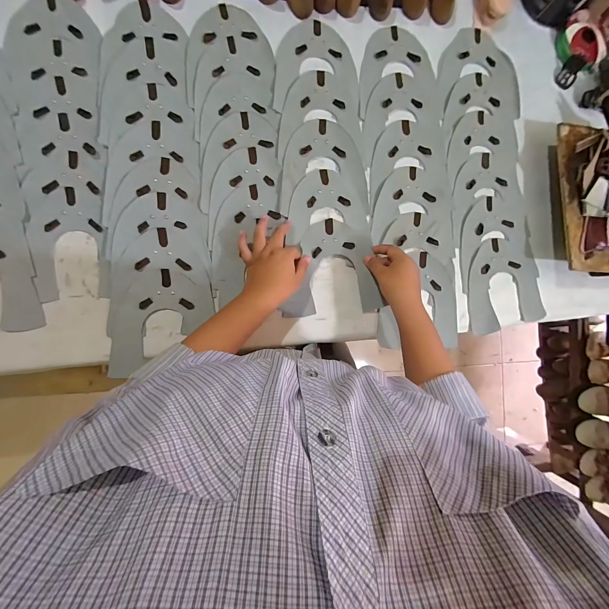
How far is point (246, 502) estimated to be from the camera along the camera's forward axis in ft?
0.49

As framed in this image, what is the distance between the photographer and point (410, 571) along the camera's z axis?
14.2cm

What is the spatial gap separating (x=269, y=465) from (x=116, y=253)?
407mm

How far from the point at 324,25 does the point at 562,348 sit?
1242 mm

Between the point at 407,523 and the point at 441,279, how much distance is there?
1.394ft

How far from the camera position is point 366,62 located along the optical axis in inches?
19.47

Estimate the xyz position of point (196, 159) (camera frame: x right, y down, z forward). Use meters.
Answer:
(-0.171, -0.228, 0.451)

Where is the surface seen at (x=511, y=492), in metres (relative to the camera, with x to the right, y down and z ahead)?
(0.124, 0.112, 0.171)

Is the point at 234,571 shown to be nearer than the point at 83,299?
Yes

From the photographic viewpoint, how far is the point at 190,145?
450 millimetres

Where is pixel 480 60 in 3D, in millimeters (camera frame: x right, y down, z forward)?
(323, -447, 524)

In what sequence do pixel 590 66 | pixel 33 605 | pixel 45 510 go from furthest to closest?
pixel 590 66 > pixel 45 510 > pixel 33 605

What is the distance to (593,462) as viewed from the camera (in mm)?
941

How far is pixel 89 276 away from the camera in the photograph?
432 mm

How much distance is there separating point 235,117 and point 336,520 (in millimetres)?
534

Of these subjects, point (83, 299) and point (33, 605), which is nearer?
point (33, 605)

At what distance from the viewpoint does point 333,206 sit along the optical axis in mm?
483

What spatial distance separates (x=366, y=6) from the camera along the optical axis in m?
0.50

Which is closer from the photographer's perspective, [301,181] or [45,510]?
[45,510]

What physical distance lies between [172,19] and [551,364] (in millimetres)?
1517

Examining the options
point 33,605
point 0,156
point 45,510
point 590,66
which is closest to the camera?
point 33,605

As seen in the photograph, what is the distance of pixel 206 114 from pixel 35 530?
51.8 centimetres

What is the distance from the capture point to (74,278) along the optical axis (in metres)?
0.43
